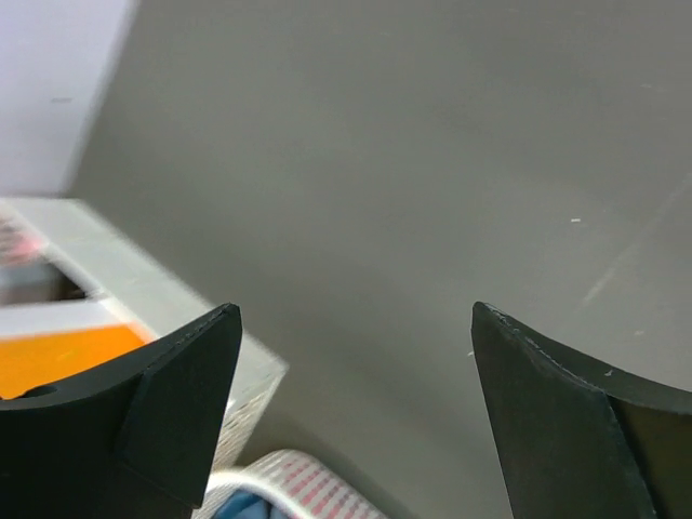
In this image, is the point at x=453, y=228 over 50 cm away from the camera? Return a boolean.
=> false
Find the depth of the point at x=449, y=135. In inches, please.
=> It's roughly 13.2 in from the lens.
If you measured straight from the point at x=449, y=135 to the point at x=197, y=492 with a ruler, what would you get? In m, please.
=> Approximately 0.300 m.
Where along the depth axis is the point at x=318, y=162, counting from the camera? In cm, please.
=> About 37.7 cm.
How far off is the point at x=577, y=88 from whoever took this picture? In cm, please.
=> Roughly 30.1 cm.
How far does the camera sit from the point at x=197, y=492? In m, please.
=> Looks like 0.112 m.
